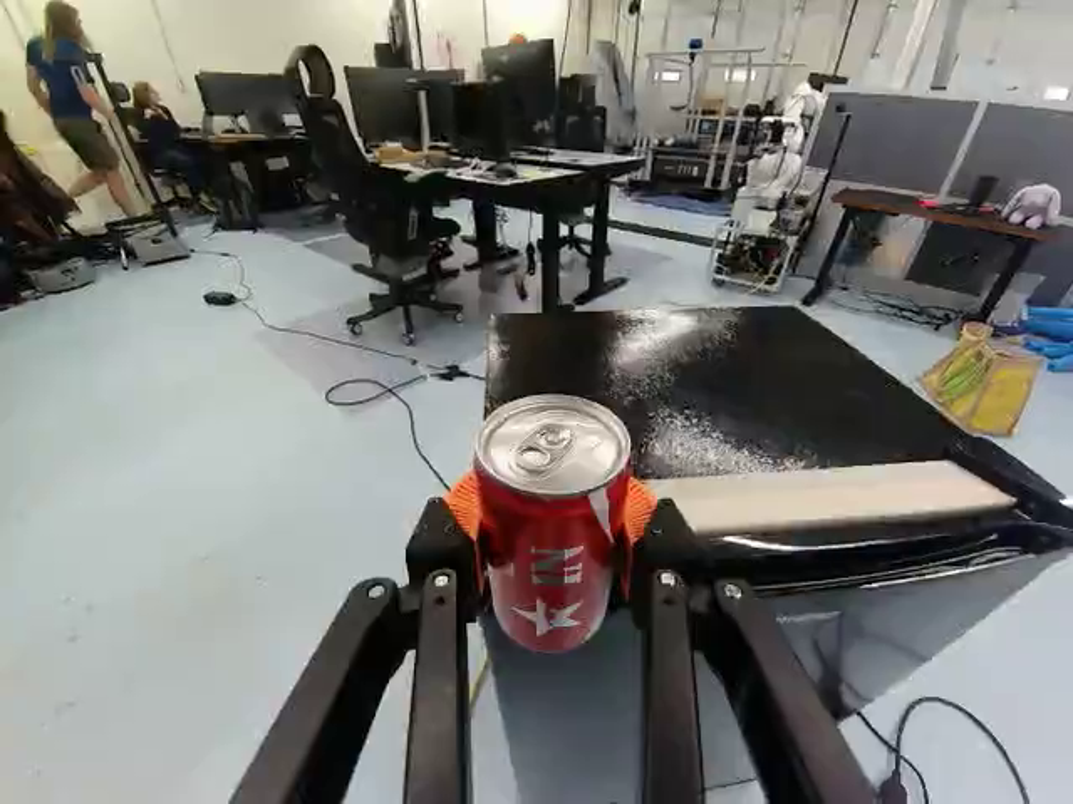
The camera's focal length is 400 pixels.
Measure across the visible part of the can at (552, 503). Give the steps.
True size ≈ 12.3 cm
Endpoints: (552, 396), (552, 652)
Size in the image = 652 − 396 = 256 px
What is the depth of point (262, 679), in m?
0.910
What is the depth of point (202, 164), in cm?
411.0
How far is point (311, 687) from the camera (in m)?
0.096
